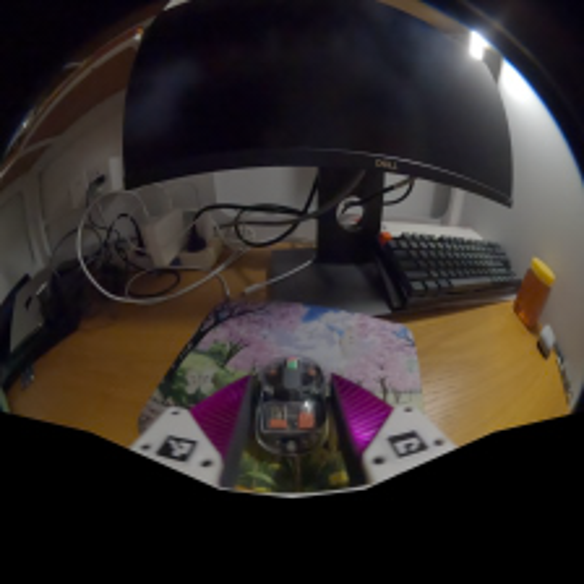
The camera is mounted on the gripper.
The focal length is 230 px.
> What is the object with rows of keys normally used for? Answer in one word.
Typing
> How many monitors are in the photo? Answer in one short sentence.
There is one monitor.
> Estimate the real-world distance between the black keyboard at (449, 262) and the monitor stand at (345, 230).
0.179 meters
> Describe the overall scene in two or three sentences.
A wrist or hand-held gripper camera looks over a wooden desk with a dark curved monitor, a keyboard and an orange bottle with a yellow cap. A gripper with purple and white fingers is around a see-through computer mouse on a mat printed with blossoming trees. Tangled cables lie on the left side of the desk.
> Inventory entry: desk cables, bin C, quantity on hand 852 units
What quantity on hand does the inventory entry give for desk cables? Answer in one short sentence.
The quantity on hand is 852 units.
